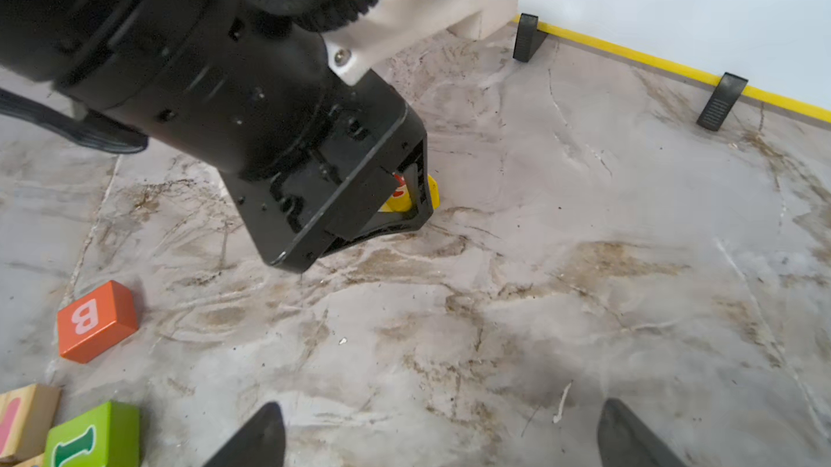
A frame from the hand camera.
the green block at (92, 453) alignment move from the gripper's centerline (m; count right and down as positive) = [-0.153, +0.081]
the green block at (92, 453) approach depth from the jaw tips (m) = 0.042
